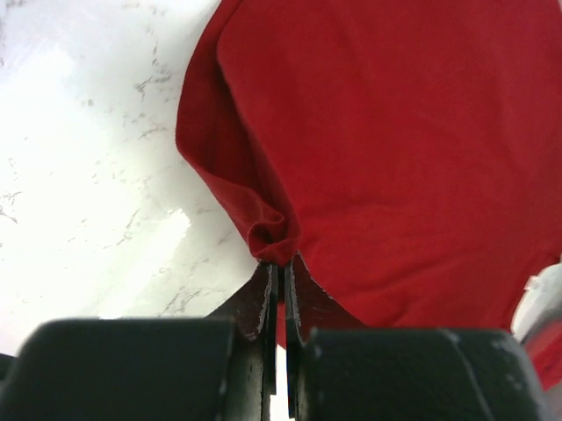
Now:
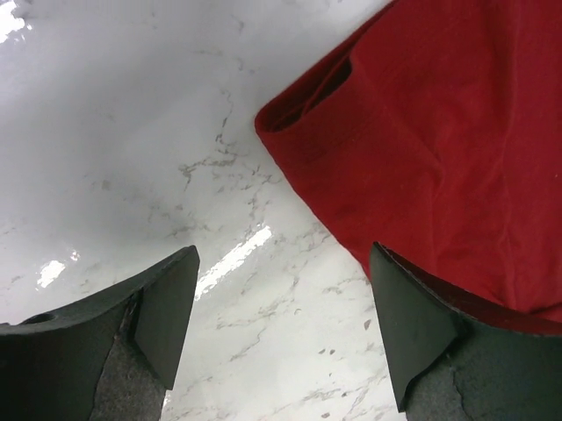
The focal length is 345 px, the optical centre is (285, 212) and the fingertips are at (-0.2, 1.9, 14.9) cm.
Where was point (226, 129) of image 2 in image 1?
[160, 54]
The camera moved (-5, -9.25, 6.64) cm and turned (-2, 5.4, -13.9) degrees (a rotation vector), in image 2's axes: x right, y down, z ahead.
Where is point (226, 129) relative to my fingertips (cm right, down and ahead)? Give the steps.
Same point in image 1: (160, 54)
Lens distortion: small
With the camera's turn undone = (160, 54) rotated by (2, -5.4, 13.9) degrees = (166, 2)
Disparity in y = 2 − 129 = -127 px
Pixels from centre = 2 − 212 = -210 px
Depth = (focal length × move down − pixels from centre × move ahead) ÷ disparity = (345 × (-9.25) − (-210) × 6.64) ÷ (-127) = (-3191.25 − (-1394.4)) ÷ (-127) = -1796.85 ÷ (-127) = 14.1 cm
Right of the camera = (x − centre x) × depth ÷ focal length = (226 − 285) × 14.1 ÷ 345 = -2.4 cm
Down from the camera = (y − centre y) × depth ÷ focal length = (129 − 212) × 14.1 ÷ 345 = -3.4 cm
From the fingertips = (right, down, depth) − fingertips = (-2.4, -3.4, 14.1) − (-0.2, 1.9, 14.9) = (-2.2, -5.3, -0.8) cm
Between the fingers? no
